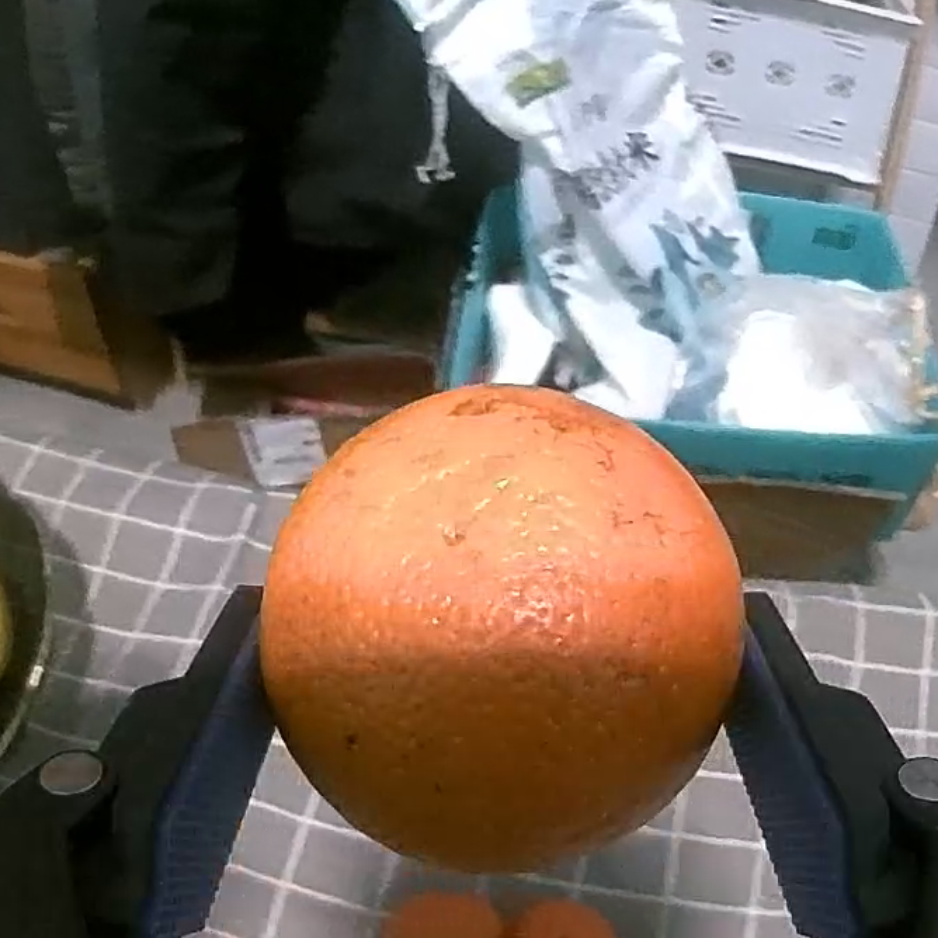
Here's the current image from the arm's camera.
> Could the gripper sweep through the whole right half of the photo and hit the part of the teal bin at (798, 232)?
Yes.
> If the hand sits mid-frame, which side of it, left or right, has less room to spare because of the teal bin at (798, 232)?
Right.
